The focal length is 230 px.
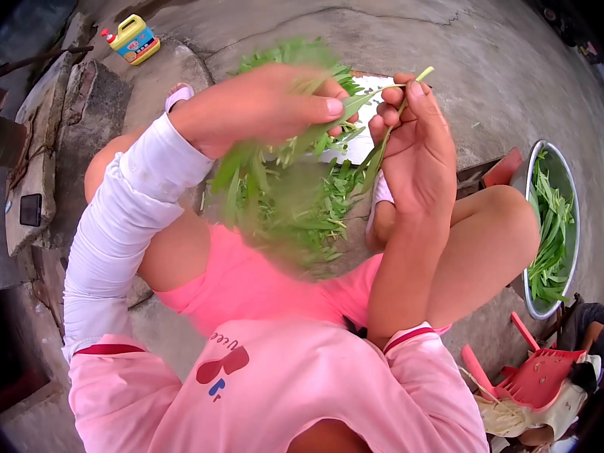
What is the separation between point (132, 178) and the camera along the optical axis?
0.128m

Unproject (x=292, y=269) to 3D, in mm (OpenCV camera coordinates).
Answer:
(-25, 118, 635)

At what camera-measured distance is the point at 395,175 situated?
194mm

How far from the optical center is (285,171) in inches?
24.44

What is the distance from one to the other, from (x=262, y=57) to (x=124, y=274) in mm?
578

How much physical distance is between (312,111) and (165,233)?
0.746ft

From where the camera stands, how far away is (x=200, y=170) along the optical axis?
169 millimetres

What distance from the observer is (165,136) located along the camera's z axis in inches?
4.85

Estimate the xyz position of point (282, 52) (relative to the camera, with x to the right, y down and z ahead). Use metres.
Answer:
(-0.045, -0.453, 0.475)

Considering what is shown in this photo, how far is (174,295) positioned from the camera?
0.885 ft

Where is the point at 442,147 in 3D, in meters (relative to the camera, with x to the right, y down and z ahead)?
(0.107, -0.060, 0.145)

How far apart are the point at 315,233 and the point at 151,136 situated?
542 mm

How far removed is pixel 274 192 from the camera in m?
0.622

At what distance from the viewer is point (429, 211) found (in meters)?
0.175

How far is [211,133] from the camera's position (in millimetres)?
133

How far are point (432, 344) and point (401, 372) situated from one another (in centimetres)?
6.1
